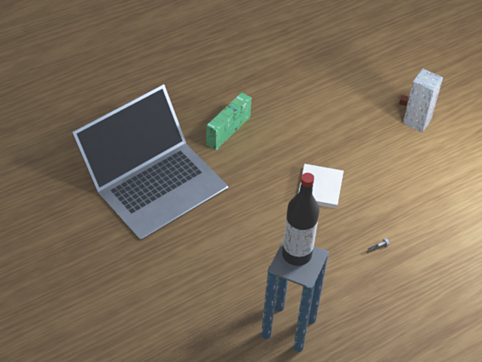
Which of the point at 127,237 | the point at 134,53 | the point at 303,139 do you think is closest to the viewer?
the point at 127,237

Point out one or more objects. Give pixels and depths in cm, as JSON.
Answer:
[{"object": "bottle", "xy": [301, 224], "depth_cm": 237.5}]

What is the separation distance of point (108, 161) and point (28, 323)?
55.7cm

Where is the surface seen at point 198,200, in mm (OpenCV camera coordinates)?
(-127, 60, 3013)

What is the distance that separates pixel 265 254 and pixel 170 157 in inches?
17.88

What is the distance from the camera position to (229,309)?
109.90 inches

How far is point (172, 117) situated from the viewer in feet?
10.217

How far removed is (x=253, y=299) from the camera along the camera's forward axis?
2.815m

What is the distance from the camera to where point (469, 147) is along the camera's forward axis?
320.9cm

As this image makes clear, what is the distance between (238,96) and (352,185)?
46.0 centimetres

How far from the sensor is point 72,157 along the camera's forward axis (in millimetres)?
3115

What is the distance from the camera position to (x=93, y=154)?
2990mm

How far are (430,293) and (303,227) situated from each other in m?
0.642

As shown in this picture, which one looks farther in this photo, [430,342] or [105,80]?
[105,80]

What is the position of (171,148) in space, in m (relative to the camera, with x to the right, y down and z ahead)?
(-0.217, -0.102, 3.131)

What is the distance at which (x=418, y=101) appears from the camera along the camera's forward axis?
3156 millimetres

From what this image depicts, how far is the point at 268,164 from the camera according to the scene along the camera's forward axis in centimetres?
313.1

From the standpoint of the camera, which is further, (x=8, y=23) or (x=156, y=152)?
(x=8, y=23)
